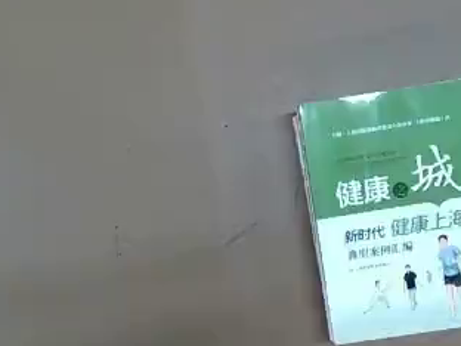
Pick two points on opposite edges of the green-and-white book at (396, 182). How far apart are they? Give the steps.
Actual size ≈ 23.8 cm
Opposite edges: (384, 92), (418, 332)
Size in the image = √((418 - 384)² + (332 - 92)²) = 242 px
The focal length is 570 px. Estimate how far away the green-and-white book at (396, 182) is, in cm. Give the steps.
Depth = focal length · actual size / size in the image = 570 · 23.8 / 242 = 56.1 cm
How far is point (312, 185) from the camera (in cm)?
55.6
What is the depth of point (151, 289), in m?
0.606
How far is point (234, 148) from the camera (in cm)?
59.6
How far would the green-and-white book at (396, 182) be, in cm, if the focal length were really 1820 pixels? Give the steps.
Depth = focal length · actual size / size in the image = 1820 · 23.8 / 242 = 179.0 cm
